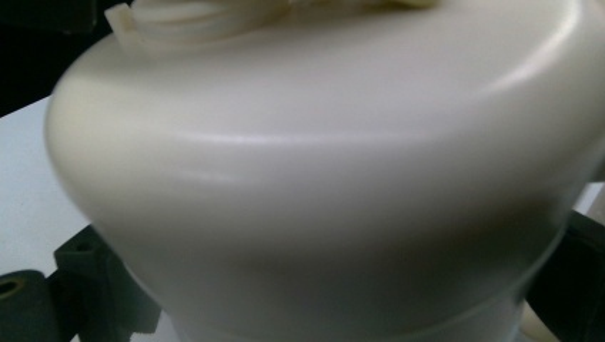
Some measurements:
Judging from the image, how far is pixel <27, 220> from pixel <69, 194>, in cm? 2.6 cm
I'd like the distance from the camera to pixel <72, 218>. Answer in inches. 7.4 in
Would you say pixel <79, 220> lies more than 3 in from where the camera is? yes
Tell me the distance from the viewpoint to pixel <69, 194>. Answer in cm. 20.5 cm
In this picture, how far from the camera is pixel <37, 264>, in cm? 16.5 cm
